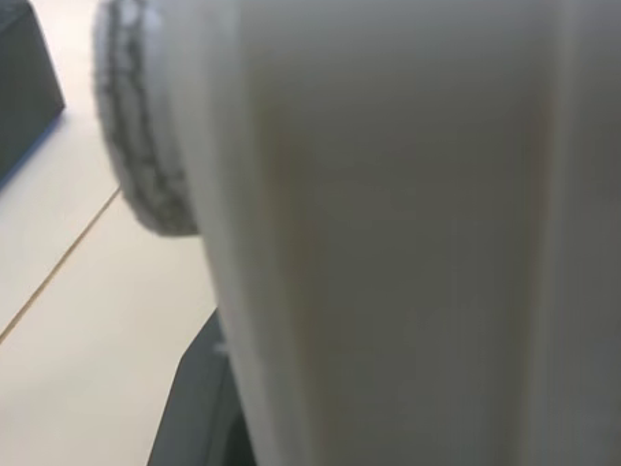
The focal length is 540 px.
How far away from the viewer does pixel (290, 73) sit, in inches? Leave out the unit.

1.9

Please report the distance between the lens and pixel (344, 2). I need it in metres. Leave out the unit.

0.046

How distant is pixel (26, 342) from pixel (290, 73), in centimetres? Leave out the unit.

28.6

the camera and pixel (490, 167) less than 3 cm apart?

No.

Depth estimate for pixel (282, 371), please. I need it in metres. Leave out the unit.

0.057

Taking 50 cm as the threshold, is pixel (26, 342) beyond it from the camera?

No.

